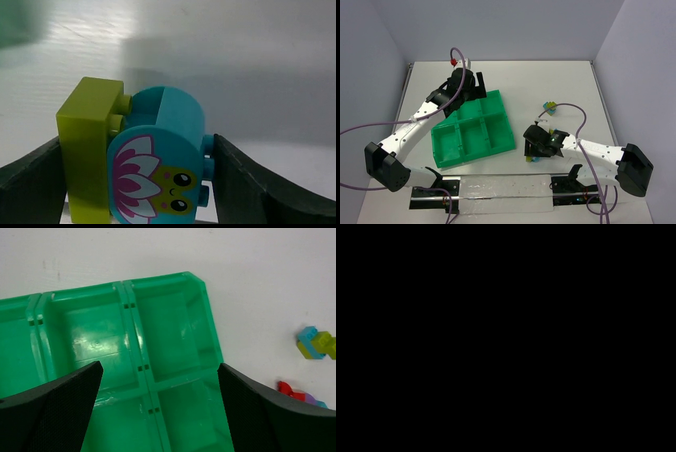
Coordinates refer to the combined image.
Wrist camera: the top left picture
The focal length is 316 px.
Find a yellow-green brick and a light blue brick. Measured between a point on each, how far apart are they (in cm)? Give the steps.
Yellow-green brick: at (87, 146), depth ≈ 12.6 cm
Light blue brick: at (165, 129), depth ≈ 11.7 cm
Offset across the image ≈ 3.2 cm
Depth offset = 12.6 - 11.7 = 0.9 cm
Total distance = √(offset across the image² + depth offset²) = √(3.2² + 0.9²) = 3.3 cm
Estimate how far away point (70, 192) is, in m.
0.139
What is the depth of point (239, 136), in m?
0.177
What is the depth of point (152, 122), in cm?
13.4
